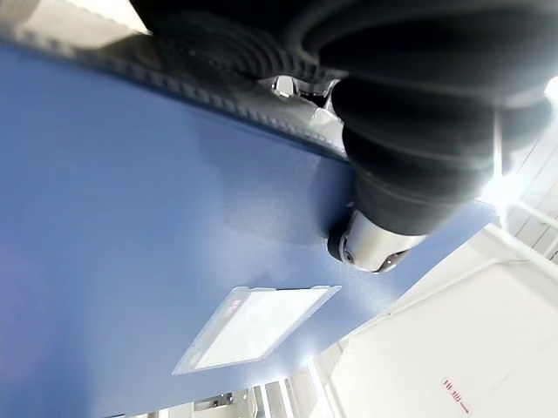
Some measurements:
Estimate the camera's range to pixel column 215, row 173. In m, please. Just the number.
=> 0.084
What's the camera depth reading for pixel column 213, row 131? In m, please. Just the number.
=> 0.075
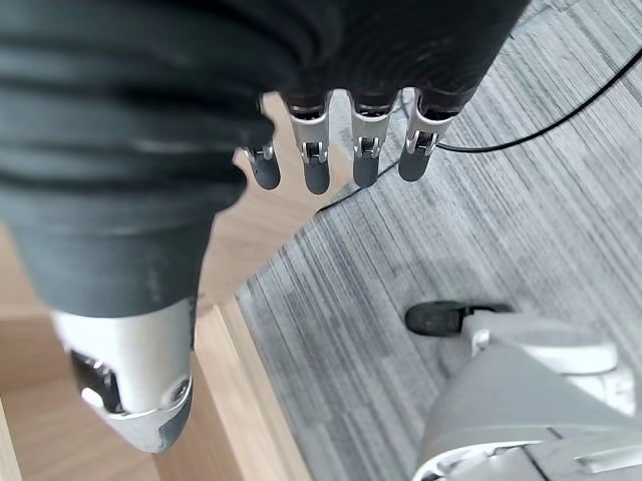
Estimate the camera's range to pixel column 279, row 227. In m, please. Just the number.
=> 0.603
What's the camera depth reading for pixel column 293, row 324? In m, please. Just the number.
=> 0.713
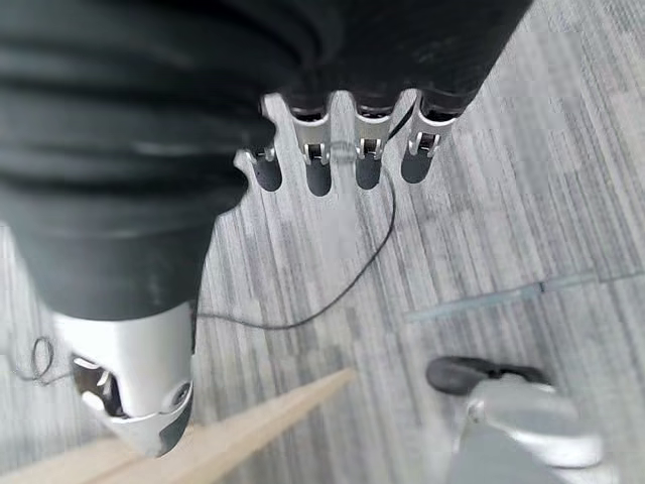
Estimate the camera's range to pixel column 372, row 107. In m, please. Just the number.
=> 0.132
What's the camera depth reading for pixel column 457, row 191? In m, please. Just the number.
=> 0.594
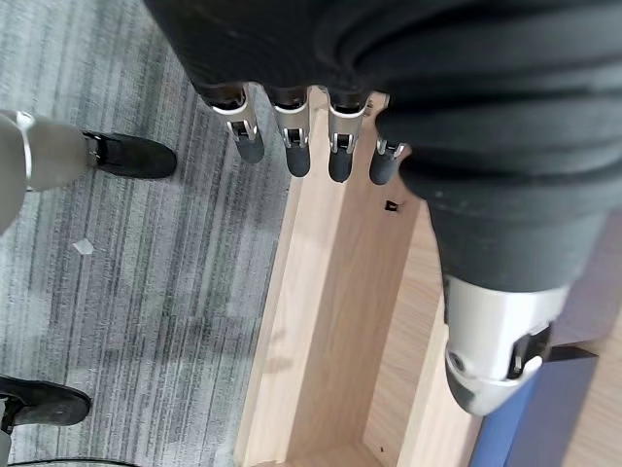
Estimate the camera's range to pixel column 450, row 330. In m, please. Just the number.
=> 0.076
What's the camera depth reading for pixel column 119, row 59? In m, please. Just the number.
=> 0.486
